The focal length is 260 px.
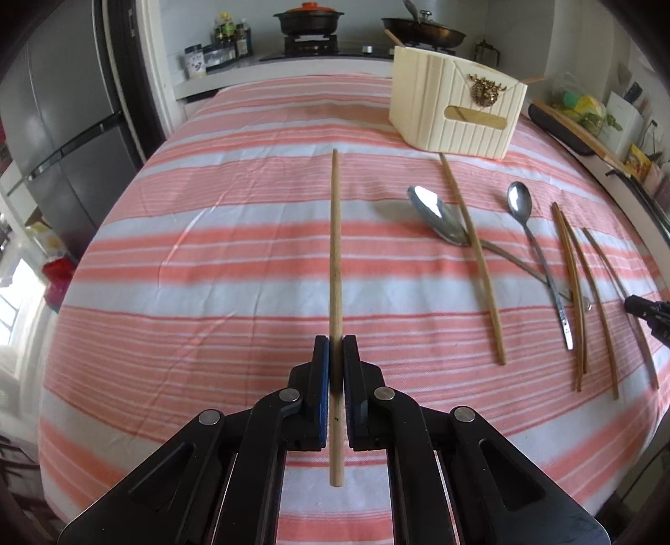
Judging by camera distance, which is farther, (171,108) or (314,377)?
(171,108)

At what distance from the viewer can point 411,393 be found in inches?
4.82

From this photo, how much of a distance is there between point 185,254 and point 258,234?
0.06 metres

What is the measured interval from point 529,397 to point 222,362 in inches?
7.36

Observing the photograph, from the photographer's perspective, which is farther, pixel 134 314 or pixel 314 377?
pixel 134 314

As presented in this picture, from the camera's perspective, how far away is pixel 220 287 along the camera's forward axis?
6.38 inches

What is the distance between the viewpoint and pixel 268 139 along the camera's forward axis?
0.942 ft

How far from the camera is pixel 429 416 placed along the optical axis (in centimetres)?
6.8

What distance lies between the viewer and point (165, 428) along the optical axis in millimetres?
104

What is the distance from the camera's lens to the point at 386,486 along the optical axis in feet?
0.30

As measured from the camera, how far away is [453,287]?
0.534 ft

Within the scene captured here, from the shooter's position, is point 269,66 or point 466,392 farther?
point 269,66

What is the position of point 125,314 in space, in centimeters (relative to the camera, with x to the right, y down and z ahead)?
(-15.5, 2.7, 14.6)

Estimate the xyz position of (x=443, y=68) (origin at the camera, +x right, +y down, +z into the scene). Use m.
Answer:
(0.117, -0.221, 0.188)

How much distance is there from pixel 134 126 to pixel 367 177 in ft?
2.54

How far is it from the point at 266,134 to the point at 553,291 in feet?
1.20

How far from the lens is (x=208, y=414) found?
0.06m

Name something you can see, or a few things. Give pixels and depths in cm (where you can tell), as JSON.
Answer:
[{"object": "fridge", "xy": [55, 117]}, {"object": "striped tablecloth", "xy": [235, 251], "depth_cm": 18.1}, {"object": "cream utensil box", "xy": [456, 112], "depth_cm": 23.3}, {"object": "pot", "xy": [307, 18]}, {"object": "wooden chopstick", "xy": [335, 234], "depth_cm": 16.0}]
